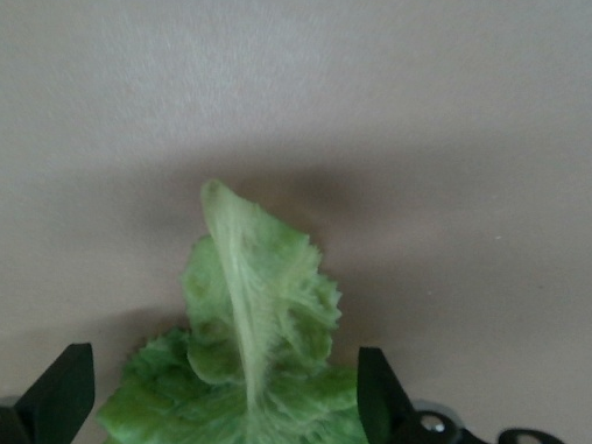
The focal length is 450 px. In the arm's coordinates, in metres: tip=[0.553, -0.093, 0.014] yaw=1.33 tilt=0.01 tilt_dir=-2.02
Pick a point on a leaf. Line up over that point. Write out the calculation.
Leaf: at (251, 373)
Spot straight below the gripper: (231, 344)
Gap right in the image ≈ 0.007 m
Gap up in the image ≈ -0.005 m
Image right, in the arm's axes = (cos(yaw), sin(yaw)) = (cos(1.33), sin(1.33)) = (0.238, 0.971)
Image up, in the arm's axes = (-sin(yaw), cos(yaw)) = (-0.971, 0.238)
Move = gap right × image right + gap up × image up = 0.007 × (0.238, 0.971) + (-0.005) × (-0.971, 0.238) = (0.007, 0.006) m
New position = tip + move = (0.553, -0.093) + (0.007, 0.006) = (0.560, -0.087) m
Distance to move = √(0.007² + 0.006²) = 0.009 m
Lined up before the move (within 0.02 m)? 0.009 < 0.02, so yes
